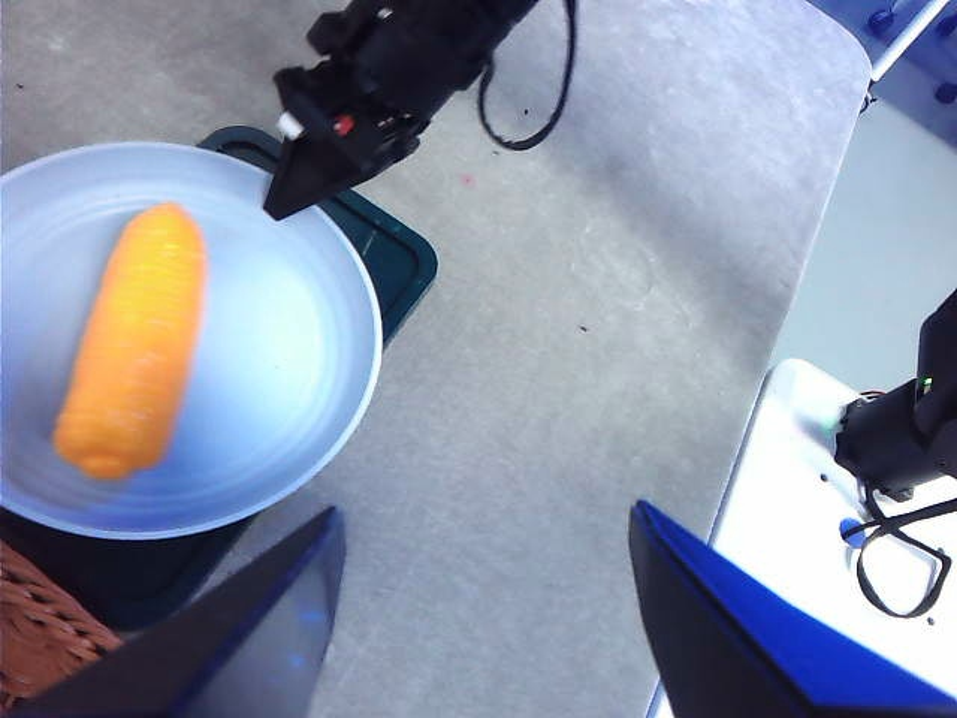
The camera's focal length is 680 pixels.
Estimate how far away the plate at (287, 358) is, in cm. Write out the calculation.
Physical span ≈ 19.8 cm
Opposite edges: (190, 147), (190, 533)
Span in the image = 533 - 147 = 386 px
Distance = focal length · physical span / span in the image = 680 · 19.8 / 386 = 34.9 cm
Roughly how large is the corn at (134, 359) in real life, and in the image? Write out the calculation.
Physical span ≈ 14.2 cm
Opposite edges: (99, 477), (180, 206)
Span in the image = √((180 - 99)² + (477 - 206)²) = 283 px
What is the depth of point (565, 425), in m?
0.422
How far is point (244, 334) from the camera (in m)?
0.371
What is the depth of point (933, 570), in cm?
45.1
